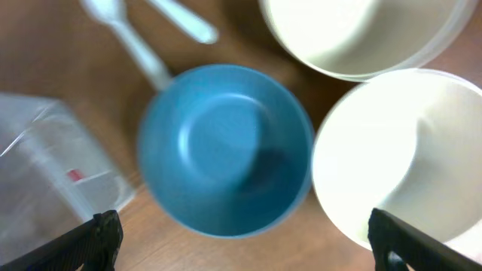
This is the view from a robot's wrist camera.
Question: how far is the blue bowl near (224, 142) off the gripper centerline, left or right?
Answer: Left 0.018 m.

Question: Before approaching the pale plastic spoon near (143, 55), how far must I move horizontally and vertically to be lined up?
Answer: Left 0.117 m; up 0.036 m.

Question: How far in the gripper's pointing direction does the pale plastic spoon near (143, 55) lie beyond the fingertips?
Answer: 0.234 m.

